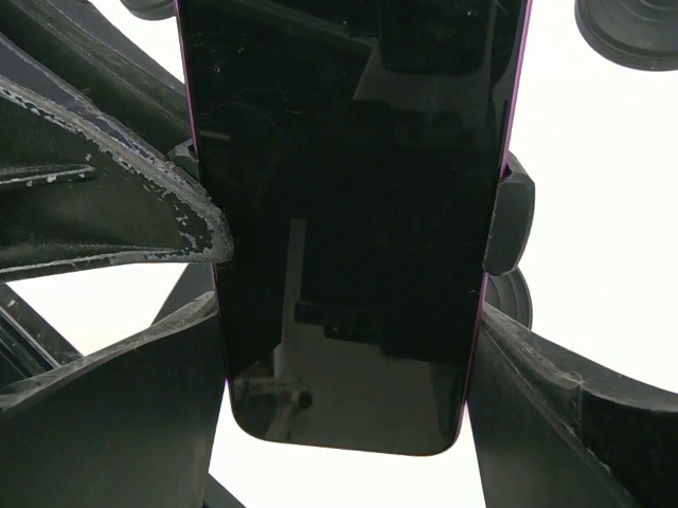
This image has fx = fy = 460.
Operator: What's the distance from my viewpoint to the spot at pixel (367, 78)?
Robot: Its depth is about 9.5 cm.
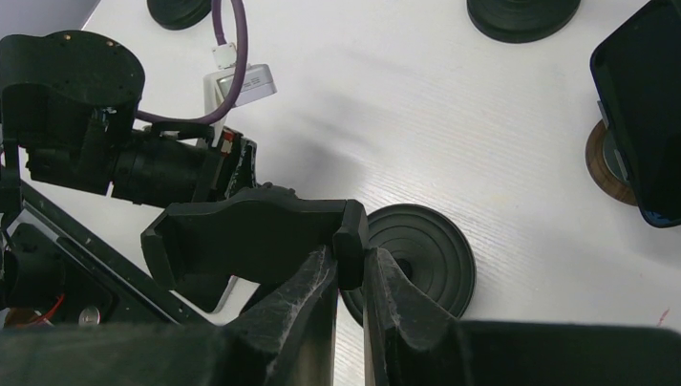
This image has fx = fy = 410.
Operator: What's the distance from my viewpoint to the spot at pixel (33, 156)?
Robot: Its depth is about 28.1 cm.
